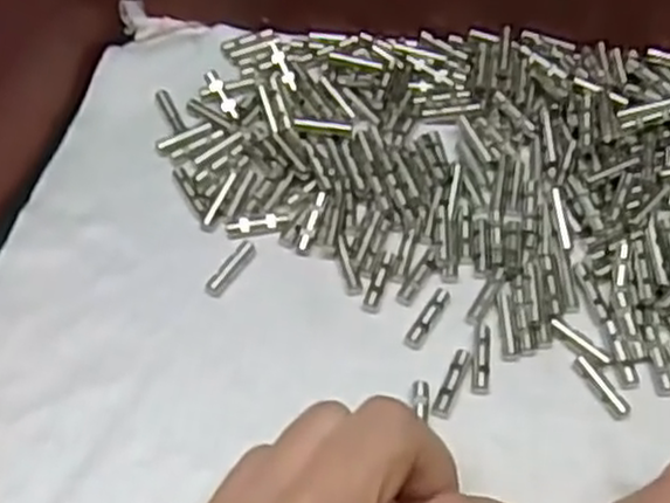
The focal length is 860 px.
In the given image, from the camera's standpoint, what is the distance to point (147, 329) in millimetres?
257

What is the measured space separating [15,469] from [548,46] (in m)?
0.219

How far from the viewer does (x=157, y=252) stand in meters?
0.271

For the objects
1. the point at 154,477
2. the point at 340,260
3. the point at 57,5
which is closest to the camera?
the point at 154,477

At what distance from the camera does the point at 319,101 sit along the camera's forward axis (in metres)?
0.297

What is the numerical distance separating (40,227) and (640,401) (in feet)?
0.624

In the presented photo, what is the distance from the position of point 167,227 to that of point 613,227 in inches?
5.51

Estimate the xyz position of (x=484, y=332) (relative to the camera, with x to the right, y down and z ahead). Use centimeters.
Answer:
(4.4, 2.4, 25.1)

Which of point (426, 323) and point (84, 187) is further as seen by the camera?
point (84, 187)

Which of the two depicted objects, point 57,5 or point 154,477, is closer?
point 154,477

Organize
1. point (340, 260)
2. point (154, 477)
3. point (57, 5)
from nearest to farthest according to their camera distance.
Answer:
point (154, 477) → point (340, 260) → point (57, 5)

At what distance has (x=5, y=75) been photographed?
0.280 m

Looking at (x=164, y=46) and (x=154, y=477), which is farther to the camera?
(x=164, y=46)

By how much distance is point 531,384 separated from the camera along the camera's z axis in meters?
0.244

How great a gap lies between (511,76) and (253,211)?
102mm

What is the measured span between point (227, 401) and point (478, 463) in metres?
0.072

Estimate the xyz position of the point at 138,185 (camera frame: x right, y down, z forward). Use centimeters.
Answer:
(-6.5, -2.2, 28.4)

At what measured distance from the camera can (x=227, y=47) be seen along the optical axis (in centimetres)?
31.2

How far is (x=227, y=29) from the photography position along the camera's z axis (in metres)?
0.318

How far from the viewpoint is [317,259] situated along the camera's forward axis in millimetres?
268

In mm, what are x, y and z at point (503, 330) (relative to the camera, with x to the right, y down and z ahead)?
(49, 23, 251)

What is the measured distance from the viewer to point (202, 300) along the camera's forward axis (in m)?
0.261
